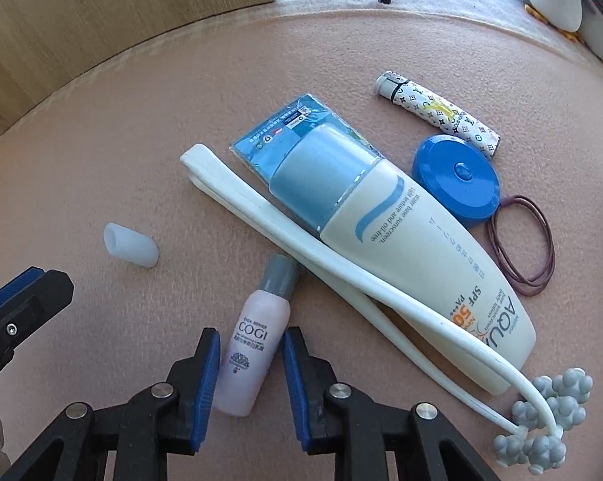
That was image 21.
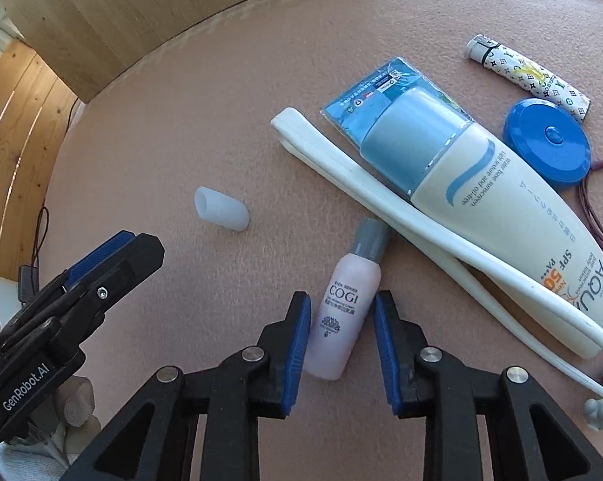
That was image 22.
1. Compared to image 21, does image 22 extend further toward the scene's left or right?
Left.
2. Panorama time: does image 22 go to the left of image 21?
Yes.
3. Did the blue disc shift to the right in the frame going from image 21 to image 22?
Yes.
